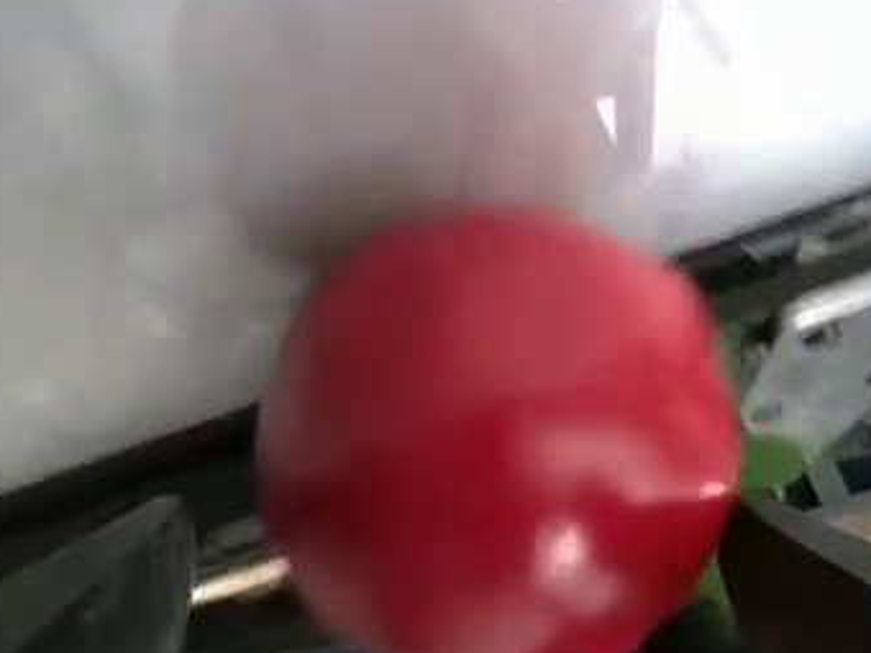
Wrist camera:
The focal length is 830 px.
Centering the claw on the red fruit means moving it 0.3 cm right and 1.8 cm up.
